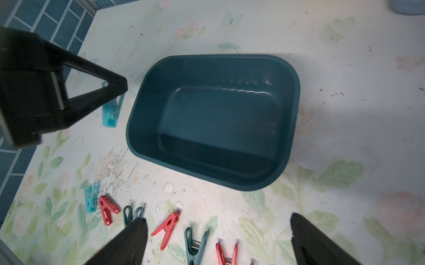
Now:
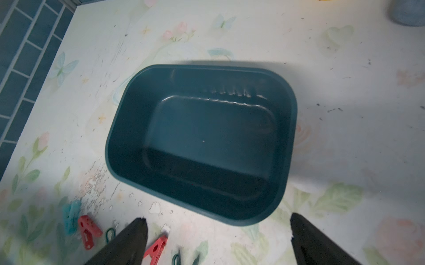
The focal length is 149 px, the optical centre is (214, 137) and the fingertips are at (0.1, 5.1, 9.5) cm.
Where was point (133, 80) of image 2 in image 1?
[150, 72]
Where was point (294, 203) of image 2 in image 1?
[299, 179]
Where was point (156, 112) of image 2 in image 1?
[170, 101]
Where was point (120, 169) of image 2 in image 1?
[140, 150]
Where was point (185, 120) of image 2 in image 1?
[196, 107]
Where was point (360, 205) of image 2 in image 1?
[362, 180]
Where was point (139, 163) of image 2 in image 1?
[155, 146]
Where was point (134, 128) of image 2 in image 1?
[150, 115]
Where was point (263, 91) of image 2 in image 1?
[269, 78]
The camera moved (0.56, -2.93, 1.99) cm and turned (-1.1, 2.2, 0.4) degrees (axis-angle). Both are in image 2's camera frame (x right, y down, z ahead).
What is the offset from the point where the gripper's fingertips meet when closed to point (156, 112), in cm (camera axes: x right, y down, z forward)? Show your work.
Match in image 1: (170, 101)
Lens distortion: small, but non-square pixels can throw off triangulation
Depth by eye ≈ 28.5 cm
Right of the camera ≈ -11.1 cm
Down from the camera ≈ -4.5 cm
Offset = (right, down, depth) − fingertips = (-11.1, -4.5, 28.5) − (0.1, 5.1, 9.5) = (-11.2, -9.6, 19.0) cm
Between the fingers? no
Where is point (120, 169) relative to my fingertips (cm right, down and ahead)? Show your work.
Match in image 1: (140, 150)
Lens distortion: small
With the camera's turn undone = (140, 150) rotated by (1.1, -2.2, -0.4) degrees = (133, 148)
Disparity in y = 148 − 169 = -21 px
Pixels from centre = 148 − 137 = 11 px
Depth = (focal length × move down − pixels from centre × move ahead) ÷ disparity = (149 × (-2.93) − 11 × 1.99) ÷ (-21) = (-436.57 − 21.89) ÷ (-21) = -458.46 ÷ (-21) = 21.8 cm
Right of the camera ≈ -13.7 cm
Down from the camera ≈ 4.5 cm
Offset = (right, down, depth) − fingertips = (-13.7, 4.5, 21.8) − (0.1, 5.1, 9.5) = (-13.8, -0.6, 12.3) cm
Between the fingers? no
